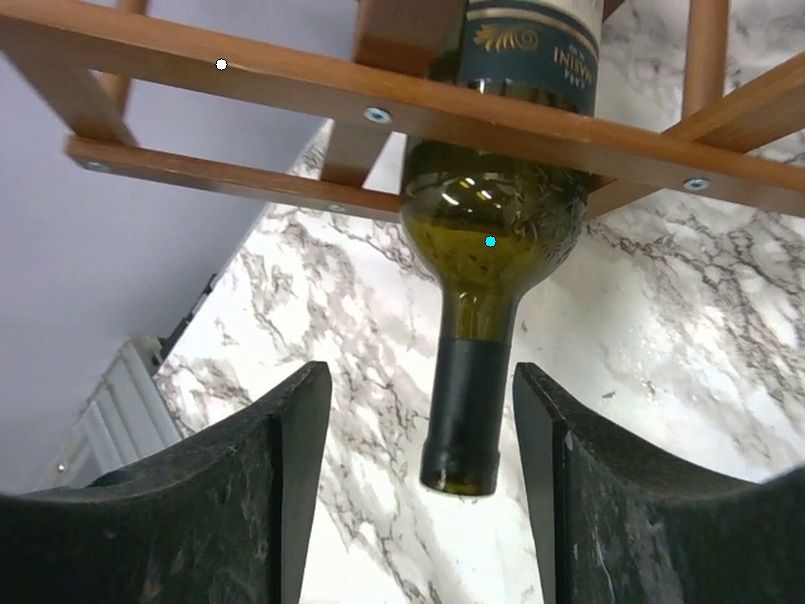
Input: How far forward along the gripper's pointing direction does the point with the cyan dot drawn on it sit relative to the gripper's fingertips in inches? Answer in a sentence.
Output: Depth-wise, along the approach, the point with the cyan dot drawn on it lies in front of the fingers by 2.4 inches.
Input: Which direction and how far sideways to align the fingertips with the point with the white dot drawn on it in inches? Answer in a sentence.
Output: The left/right displacement of the point with the white dot drawn on it relative to the tool tip is 2.1 inches left.
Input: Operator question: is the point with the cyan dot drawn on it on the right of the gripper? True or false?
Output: true
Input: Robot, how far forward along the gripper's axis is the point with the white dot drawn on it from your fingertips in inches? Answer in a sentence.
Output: Depth-wise, along the approach, the point with the white dot drawn on it lies in front of the fingers by 2.2 inches.
